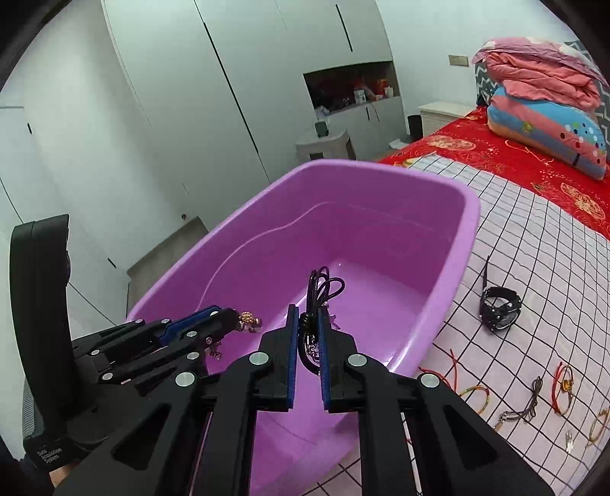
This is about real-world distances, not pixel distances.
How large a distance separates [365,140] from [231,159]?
3.726 ft

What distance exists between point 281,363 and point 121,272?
221.8cm

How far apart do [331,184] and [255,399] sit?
303 mm

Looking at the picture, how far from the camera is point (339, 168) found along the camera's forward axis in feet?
0.970

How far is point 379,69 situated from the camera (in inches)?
62.71

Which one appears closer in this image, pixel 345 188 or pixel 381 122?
pixel 345 188

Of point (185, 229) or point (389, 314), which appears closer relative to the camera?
point (389, 314)

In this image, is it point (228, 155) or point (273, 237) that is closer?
point (273, 237)

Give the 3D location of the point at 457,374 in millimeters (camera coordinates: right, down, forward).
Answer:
(192, 145, 227)

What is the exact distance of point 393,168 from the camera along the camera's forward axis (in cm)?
24.5

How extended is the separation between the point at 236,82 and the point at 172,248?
1.374 metres

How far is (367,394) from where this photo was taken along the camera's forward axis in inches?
2.38

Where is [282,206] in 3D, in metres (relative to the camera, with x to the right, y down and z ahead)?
(-0.034, -0.073, 0.314)

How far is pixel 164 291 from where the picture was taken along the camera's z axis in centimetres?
23.2

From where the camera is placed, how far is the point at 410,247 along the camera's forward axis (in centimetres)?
29.0

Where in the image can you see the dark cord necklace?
(322, 289)

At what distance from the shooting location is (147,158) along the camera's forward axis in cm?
138.7

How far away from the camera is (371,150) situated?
1.849 meters
